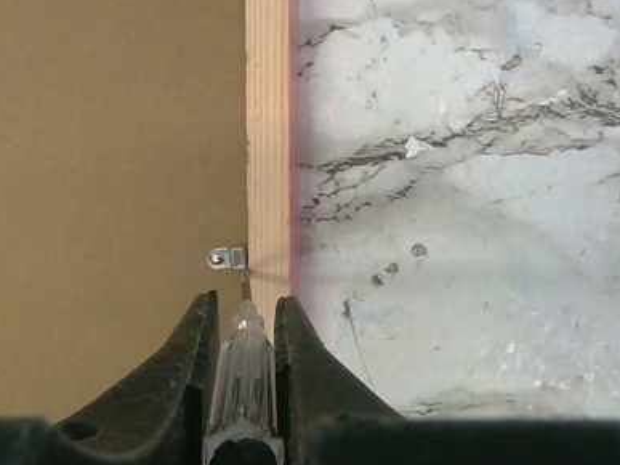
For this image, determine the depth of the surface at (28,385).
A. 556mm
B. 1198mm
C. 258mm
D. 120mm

C. 258mm

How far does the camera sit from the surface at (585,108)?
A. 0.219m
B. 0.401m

A. 0.219m

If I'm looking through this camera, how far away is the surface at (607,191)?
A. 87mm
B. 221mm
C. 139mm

B. 221mm

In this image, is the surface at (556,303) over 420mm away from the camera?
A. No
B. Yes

A. No

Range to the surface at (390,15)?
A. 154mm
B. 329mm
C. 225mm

C. 225mm

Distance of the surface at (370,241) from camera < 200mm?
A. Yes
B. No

B. No

